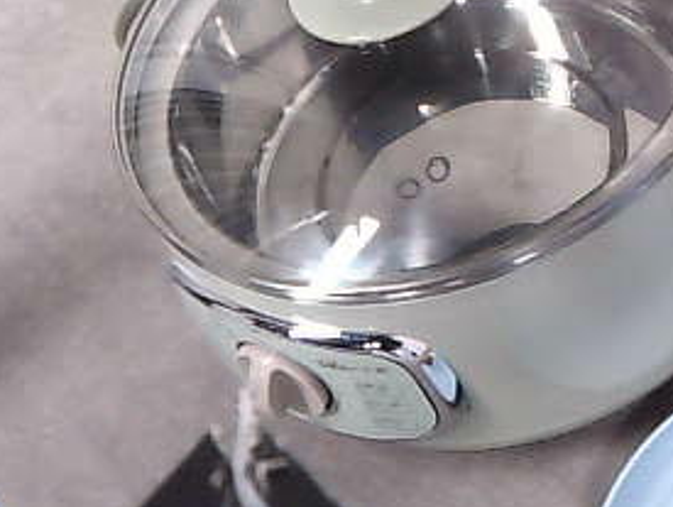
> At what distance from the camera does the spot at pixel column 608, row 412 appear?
42.0 cm
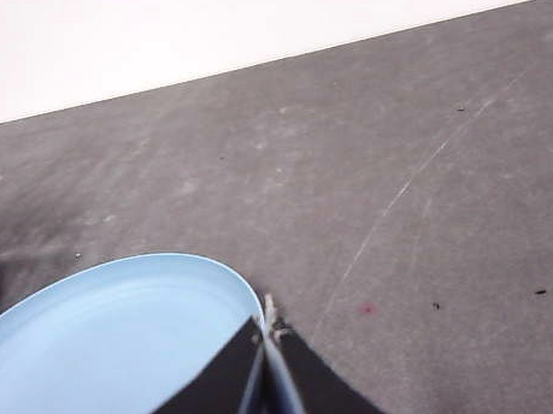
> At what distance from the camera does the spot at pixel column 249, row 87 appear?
69.4 cm
